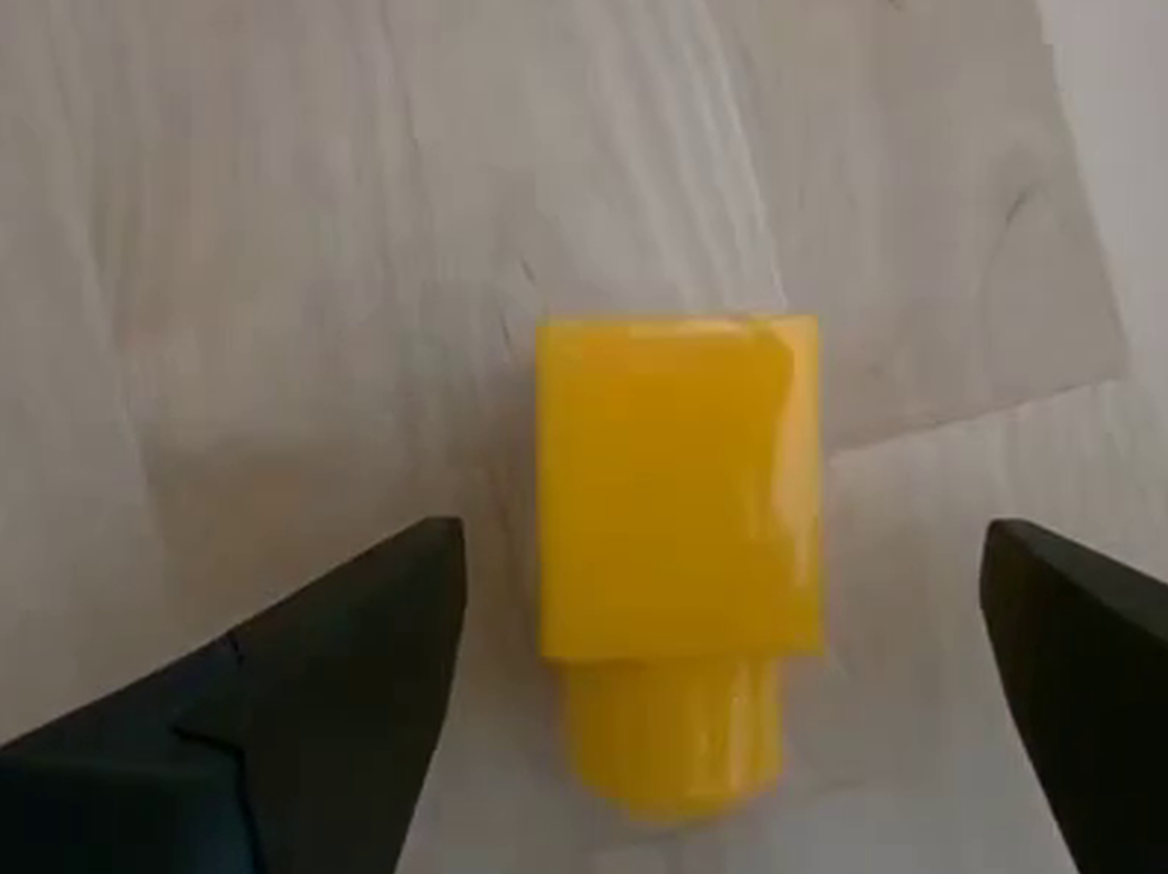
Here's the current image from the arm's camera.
Do you know how wide the yellow block at pixel (678, 398) is? Round it. Reply in plain English.
The width across the yellow block at pixel (678, 398) works out to 3 centimeters.
What is the length of the yellow block at pixel (678, 398) at its widest or tallest, whichever is longer? Round it. Reply in plain English.
The longest measurement of the yellow block at pixel (678, 398) is around 6 centimeters.
Could you estimate how far the yellow block at pixel (678, 398) is from the camera? Round it. Reply in plain English.
The range from the camera to the yellow block at pixel (678, 398) is 10 centimeters.
